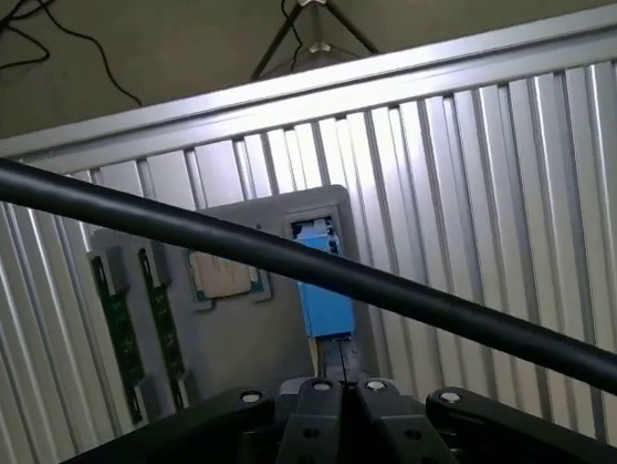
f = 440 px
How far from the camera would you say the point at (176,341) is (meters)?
0.341 meters.

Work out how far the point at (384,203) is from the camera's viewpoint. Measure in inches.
13.1 inches.

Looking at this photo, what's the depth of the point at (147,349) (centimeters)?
34.8 centimeters.

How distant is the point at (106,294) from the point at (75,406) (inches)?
4.7 inches.

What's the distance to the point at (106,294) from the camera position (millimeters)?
324 millimeters.

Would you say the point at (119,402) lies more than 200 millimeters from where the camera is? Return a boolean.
True

